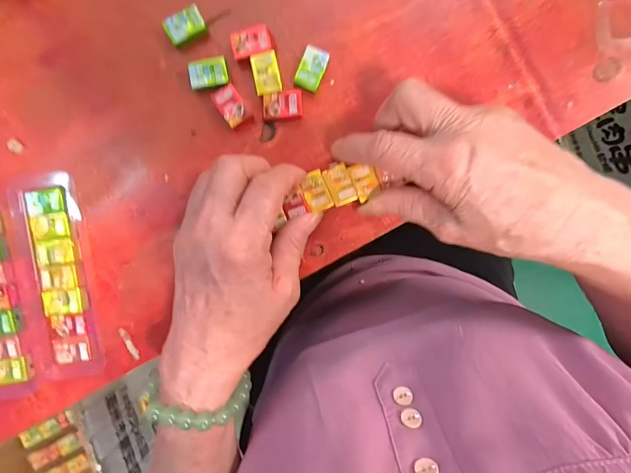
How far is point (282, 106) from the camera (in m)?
0.22
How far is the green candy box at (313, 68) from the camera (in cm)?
22.4
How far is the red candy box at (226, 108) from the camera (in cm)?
22.5
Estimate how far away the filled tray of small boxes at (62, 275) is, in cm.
23.2
